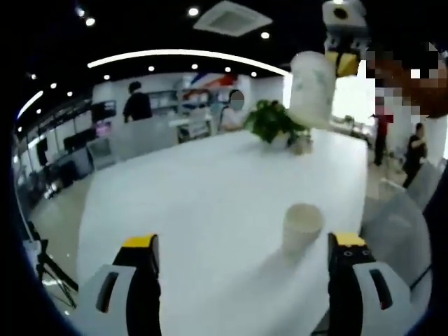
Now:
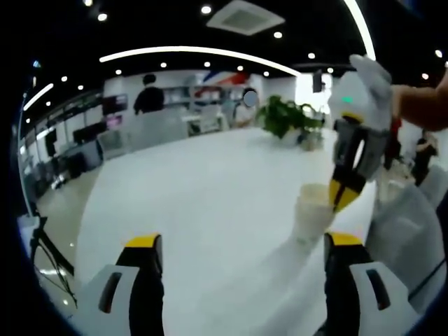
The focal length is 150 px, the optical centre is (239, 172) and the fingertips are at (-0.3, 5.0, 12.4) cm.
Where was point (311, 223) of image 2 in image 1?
[301, 231]
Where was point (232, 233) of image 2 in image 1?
[226, 242]
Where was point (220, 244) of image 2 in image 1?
[215, 254]
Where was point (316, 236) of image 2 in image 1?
[306, 243]
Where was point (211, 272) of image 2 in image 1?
[209, 280]
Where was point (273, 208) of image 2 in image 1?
[265, 217]
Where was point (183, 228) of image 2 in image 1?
[179, 239]
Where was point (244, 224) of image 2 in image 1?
[238, 233]
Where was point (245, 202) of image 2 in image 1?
[238, 212]
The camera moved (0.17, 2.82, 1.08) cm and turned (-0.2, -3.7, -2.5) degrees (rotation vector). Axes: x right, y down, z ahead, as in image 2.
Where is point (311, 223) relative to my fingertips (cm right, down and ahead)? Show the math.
In image 1: (301, 231)
Lens distortion: too large to triangulate
Estimated depth ≈ 20.3 cm
Right of the camera ≈ 11.1 cm
Down from the camera ≈ 7.9 cm
From the fingertips = (right, down, depth) − fingertips = (11.1, 7.9, 20.3) − (-0.3, 5.0, 12.4) = (11.4, 2.9, 7.9) cm
Would the fingertips close on that exact spot? no
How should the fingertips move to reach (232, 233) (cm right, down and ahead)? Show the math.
In image 1: (226, 242)
Lens distortion: small
Without the rotation = (226, 242) rotated by (0.2, 3.7, 2.5) degrees = (233, 241)
Disparity in y = 241 − 233 = 8 px, too small to triangulate
Estimated depth ≈ 29.6 cm
Right of the camera ≈ -1.5 cm
Down from the camera ≈ 12.8 cm
From the fingertips = (right, down, depth) − fingertips = (-1.5, 12.8, 29.6) − (-0.3, 5.0, 12.4) = (-1.2, 7.8, 17.2) cm
Would the fingertips close on that exact spot? no
